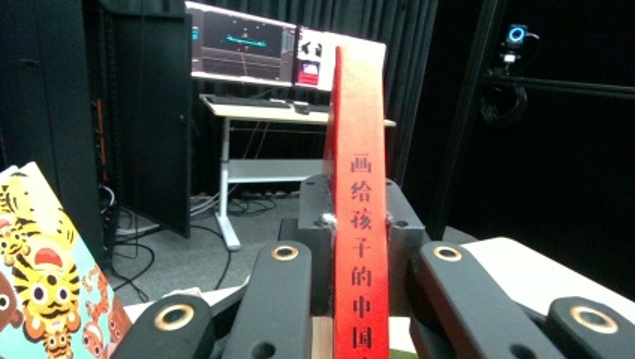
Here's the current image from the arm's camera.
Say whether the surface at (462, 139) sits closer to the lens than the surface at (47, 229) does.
Nope

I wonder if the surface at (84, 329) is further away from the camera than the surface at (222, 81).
Nope

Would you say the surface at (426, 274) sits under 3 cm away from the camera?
Nope

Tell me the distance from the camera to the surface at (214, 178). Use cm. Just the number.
225.1

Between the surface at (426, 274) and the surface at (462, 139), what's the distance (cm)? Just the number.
179.3

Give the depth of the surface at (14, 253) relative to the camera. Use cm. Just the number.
12.9

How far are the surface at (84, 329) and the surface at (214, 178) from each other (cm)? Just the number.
218.0

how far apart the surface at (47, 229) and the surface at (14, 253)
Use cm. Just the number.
2.5

